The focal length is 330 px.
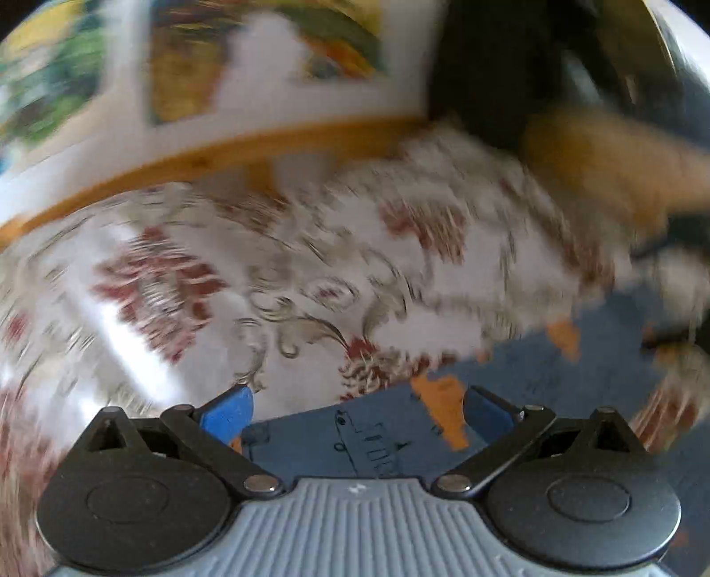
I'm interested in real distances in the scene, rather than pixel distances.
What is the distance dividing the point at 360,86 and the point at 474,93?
277 millimetres

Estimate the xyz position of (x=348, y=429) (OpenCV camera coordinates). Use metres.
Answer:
(-0.009, 0.105, 0.273)

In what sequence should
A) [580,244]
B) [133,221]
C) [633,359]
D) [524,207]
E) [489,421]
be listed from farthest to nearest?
[524,207]
[580,244]
[133,221]
[633,359]
[489,421]

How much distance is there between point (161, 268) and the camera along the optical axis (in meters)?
0.334

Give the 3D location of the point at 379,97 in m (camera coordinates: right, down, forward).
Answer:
(0.047, -0.491, 0.656)

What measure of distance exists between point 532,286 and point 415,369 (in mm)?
221

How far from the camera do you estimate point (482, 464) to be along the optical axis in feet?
0.211

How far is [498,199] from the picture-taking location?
0.491 metres

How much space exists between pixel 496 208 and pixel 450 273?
15.8cm

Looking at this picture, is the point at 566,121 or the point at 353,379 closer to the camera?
the point at 353,379

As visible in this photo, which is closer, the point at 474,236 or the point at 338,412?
the point at 338,412

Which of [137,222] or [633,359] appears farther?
[137,222]

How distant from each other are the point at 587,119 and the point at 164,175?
0.811 m

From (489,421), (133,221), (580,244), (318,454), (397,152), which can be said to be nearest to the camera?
(489,421)

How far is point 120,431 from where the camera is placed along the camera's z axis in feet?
0.214

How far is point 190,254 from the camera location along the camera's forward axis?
1.203 ft

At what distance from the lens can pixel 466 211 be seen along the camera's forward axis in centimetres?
48.2

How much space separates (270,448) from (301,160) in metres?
0.532

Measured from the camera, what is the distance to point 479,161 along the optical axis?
51.8cm

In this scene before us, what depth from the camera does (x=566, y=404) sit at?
0.268m

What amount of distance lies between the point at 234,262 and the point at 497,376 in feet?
1.081

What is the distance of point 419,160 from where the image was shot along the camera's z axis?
22.38 inches

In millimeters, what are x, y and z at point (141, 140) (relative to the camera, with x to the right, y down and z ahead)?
(-397, -307, 447)
